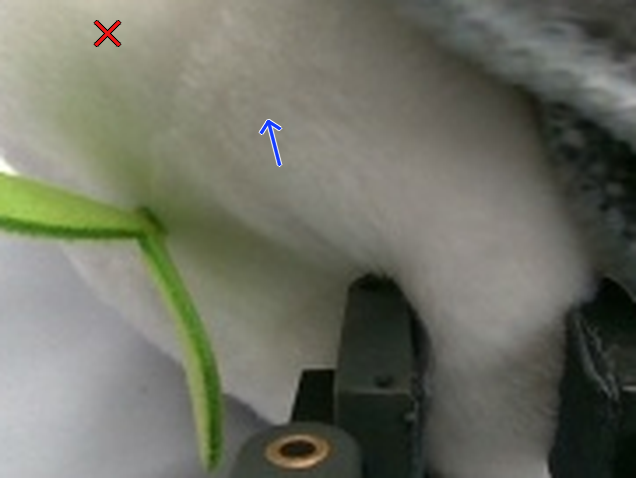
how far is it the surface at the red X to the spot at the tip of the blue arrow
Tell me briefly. About 0.022 metres.
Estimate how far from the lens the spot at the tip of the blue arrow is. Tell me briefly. Roughly 0.104 metres.
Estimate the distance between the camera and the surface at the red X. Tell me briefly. Roughly 0.094 metres from the viewpoint.
